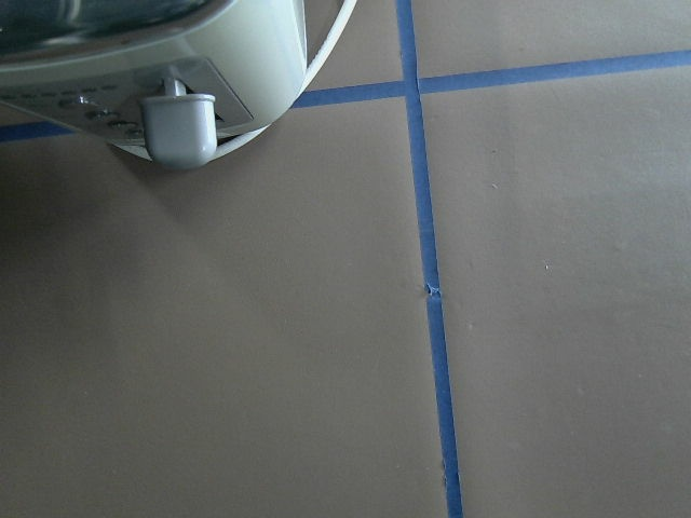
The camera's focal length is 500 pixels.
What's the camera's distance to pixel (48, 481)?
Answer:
Roughly 0.341 m
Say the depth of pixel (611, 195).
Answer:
Roughly 0.334 m
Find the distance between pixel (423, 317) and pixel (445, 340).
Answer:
Roughly 0.021 m
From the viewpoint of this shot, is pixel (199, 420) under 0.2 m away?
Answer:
No
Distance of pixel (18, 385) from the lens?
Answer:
Roughly 0.337 m
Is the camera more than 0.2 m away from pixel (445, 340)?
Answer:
Yes
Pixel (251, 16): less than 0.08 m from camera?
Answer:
No
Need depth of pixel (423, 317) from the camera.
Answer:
Roughly 0.338 m
